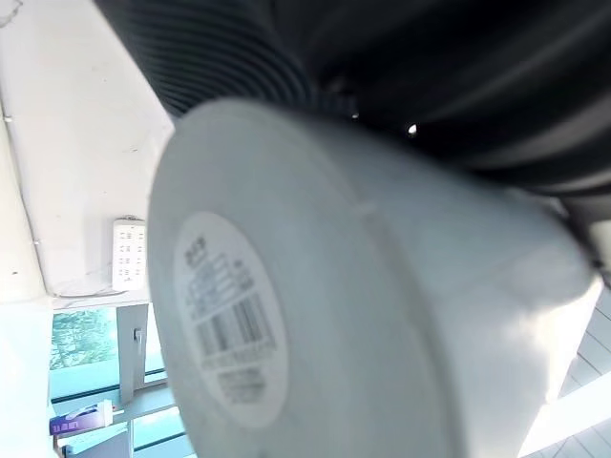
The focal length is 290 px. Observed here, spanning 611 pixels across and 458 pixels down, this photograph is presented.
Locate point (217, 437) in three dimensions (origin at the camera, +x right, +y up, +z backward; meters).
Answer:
(-0.028, -0.057, -0.083)

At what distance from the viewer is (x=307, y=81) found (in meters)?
0.059

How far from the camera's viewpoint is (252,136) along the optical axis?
0.056 metres

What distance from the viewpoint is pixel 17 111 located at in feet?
1.446

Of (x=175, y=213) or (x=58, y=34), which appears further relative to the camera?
(x=58, y=34)

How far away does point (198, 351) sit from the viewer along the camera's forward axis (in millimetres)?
83

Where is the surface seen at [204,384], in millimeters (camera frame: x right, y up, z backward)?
(-32, -42, -83)

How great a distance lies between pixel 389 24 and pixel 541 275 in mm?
56

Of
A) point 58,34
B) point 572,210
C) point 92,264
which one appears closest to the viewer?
point 572,210

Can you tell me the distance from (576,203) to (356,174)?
5.3 centimetres

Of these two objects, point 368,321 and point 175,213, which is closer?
point 368,321

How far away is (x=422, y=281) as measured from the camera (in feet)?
0.148

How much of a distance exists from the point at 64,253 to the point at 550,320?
0.833m

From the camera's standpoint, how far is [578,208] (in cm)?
6.4

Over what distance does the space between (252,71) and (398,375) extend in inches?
2.61

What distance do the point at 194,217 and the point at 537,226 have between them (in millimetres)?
79

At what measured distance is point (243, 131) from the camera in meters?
0.057

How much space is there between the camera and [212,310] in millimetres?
76

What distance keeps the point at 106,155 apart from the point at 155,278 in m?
0.583

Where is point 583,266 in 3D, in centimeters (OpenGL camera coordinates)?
(6.2, -0.7, -6.6)

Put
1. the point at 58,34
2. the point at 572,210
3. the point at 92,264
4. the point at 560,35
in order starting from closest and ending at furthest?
the point at 560,35
the point at 572,210
the point at 58,34
the point at 92,264

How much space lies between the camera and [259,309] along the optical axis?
0.213ft

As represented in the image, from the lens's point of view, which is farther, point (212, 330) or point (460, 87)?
point (212, 330)
